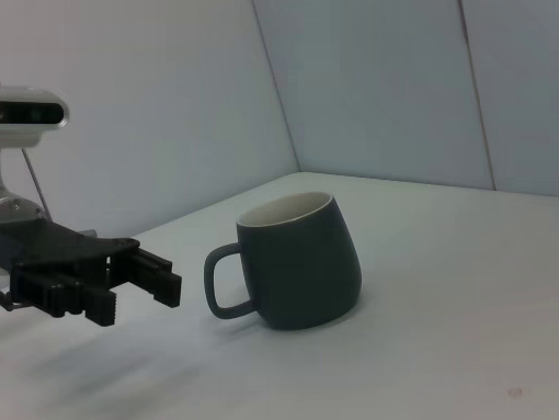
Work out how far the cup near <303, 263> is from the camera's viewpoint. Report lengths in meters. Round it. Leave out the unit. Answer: 0.50
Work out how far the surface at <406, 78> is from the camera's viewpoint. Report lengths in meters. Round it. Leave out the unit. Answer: 0.76
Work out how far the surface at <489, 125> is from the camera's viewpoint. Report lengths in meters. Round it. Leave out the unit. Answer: 0.68
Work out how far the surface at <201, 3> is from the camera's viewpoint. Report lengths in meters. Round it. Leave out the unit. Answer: 0.95
